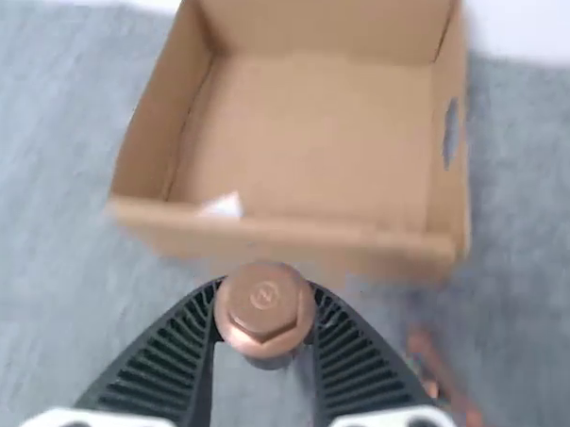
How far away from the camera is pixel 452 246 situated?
0.670ft

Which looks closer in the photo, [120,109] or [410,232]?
[410,232]

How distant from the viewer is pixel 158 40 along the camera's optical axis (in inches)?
15.19

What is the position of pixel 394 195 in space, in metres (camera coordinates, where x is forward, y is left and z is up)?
(0.294, -0.076, 0.012)

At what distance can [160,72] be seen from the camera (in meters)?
0.296

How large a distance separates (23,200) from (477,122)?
34.4 cm

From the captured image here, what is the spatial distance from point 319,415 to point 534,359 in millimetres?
213

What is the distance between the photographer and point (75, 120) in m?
0.351

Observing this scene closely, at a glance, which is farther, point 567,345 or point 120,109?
point 120,109

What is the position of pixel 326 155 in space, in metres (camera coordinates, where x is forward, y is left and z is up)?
(0.314, -0.031, 0.043)

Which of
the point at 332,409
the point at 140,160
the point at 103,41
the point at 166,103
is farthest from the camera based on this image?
the point at 103,41

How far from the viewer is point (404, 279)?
251 mm

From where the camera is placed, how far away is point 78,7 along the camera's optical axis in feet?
1.360

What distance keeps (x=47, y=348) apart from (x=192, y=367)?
0.731 ft

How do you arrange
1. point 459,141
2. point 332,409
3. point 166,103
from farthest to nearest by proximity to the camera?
point 166,103
point 459,141
point 332,409

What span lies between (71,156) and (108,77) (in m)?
0.081

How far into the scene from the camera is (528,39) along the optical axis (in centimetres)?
32.8

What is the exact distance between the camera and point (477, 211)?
28.5 cm

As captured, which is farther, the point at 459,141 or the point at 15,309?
the point at 15,309

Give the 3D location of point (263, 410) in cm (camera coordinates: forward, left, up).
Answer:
(24.3, 1.2, -11.2)

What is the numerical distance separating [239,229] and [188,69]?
0.171 metres

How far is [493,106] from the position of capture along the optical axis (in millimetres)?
323

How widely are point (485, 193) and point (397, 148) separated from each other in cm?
6.8
